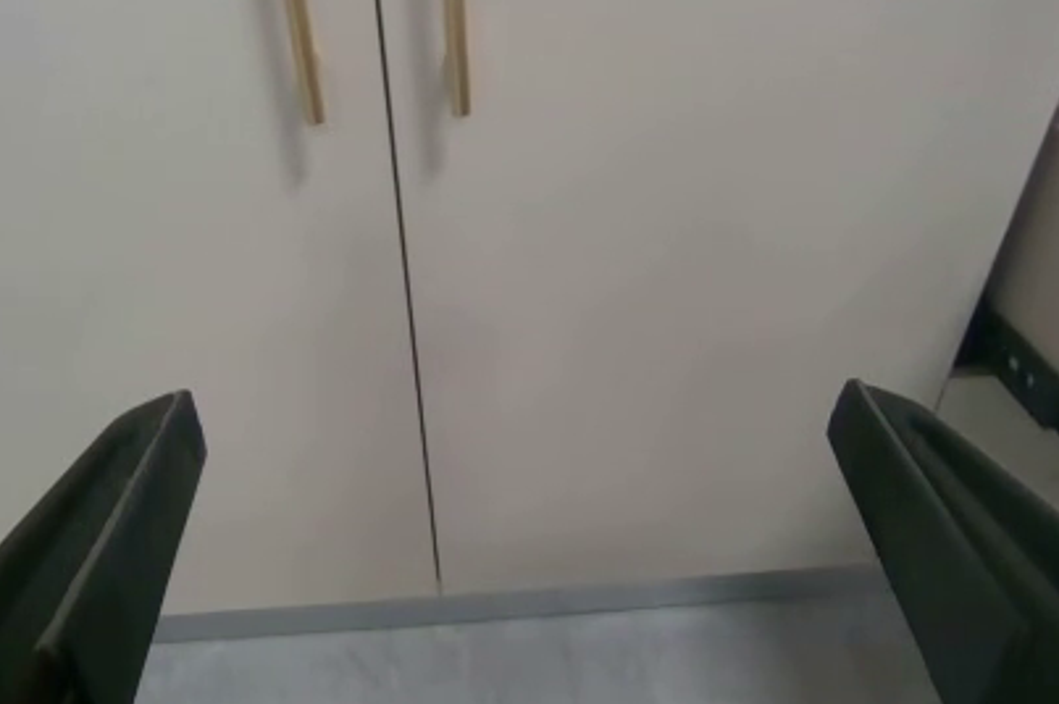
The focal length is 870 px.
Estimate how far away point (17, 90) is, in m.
0.468
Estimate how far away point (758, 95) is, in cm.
50.4
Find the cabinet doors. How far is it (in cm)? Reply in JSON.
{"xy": [674, 235], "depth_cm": 56.1}
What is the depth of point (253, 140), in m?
0.497
